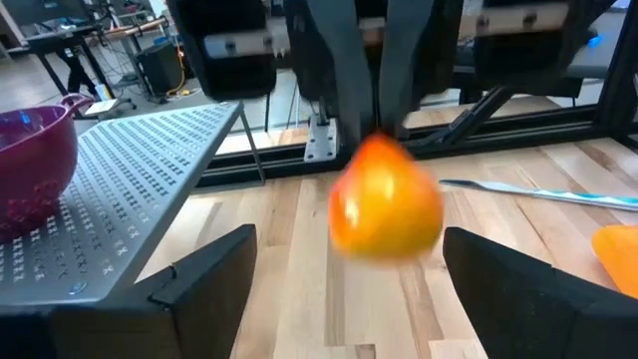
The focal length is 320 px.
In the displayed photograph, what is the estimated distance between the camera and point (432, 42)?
13.7 cm

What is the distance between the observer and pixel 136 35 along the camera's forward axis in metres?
3.81

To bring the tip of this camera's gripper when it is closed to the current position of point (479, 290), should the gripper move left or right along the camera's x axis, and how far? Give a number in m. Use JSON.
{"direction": "right", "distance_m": 0.033}

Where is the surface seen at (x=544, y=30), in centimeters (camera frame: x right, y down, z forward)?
(10.5, -7.2, 15.0)

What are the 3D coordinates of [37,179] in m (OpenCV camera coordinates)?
(-0.200, -0.002, 0.224)

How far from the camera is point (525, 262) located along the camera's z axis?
0.254 ft

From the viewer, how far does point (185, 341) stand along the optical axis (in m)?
0.06

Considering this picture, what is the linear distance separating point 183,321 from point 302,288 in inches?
11.01

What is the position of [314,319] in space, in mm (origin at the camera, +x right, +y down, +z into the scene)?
(-7, 127, 298)

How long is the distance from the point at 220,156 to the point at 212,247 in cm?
50.6

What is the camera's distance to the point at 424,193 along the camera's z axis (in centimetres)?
7.7

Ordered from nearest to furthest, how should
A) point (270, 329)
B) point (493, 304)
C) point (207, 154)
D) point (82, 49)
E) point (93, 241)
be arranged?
point (493, 304)
point (93, 241)
point (270, 329)
point (207, 154)
point (82, 49)

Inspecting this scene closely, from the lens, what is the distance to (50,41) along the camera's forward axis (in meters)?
3.20

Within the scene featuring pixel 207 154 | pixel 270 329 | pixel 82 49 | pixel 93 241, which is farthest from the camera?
pixel 82 49

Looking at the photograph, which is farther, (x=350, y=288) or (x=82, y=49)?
(x=82, y=49)

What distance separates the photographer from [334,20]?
4.98 inches

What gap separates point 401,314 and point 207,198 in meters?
0.34

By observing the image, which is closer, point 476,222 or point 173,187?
point 173,187

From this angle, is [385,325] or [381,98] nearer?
[381,98]

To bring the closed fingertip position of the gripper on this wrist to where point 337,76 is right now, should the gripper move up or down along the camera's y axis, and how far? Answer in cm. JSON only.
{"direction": "up", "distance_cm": 5.8}

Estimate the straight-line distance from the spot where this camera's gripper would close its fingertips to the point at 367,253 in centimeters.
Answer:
3.2

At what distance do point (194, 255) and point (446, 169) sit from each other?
0.43m

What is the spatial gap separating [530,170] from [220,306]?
46.1cm

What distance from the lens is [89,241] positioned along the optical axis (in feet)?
0.74

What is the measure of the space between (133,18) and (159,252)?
4.68m

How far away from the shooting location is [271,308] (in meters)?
0.32

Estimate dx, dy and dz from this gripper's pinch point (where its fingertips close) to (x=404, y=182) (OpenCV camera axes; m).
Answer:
(0.010, -0.019, -0.032)
